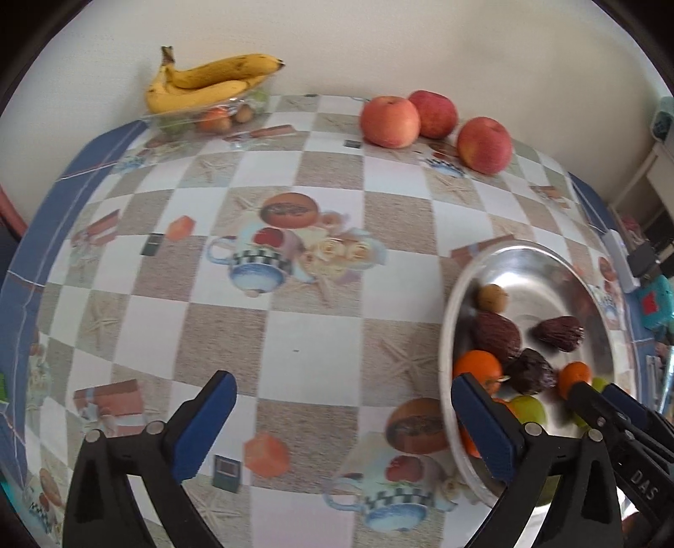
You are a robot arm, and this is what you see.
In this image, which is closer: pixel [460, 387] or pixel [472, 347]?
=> Pixel [460, 387]
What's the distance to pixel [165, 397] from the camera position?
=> 14.4cm
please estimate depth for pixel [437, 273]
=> 20.4cm
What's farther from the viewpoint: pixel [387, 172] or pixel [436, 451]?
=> Pixel [387, 172]
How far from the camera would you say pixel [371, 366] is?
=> 16.9cm
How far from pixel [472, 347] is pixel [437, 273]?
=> 6.7cm
